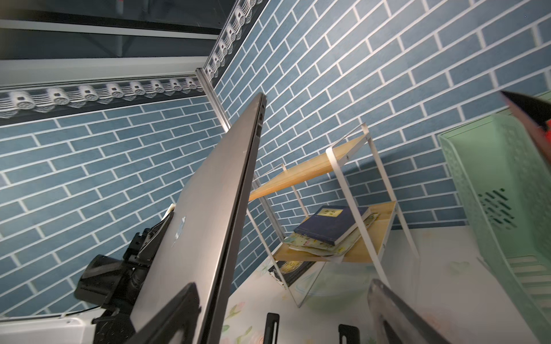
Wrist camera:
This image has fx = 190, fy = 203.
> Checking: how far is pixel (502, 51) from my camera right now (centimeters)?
37.9 centimeters
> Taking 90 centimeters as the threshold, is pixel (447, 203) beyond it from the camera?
no
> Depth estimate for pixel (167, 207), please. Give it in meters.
0.774 meters
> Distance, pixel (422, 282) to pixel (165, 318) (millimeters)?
551 millimeters
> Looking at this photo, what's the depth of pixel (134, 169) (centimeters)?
73.2 centimeters
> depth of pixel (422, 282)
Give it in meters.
0.440 meters
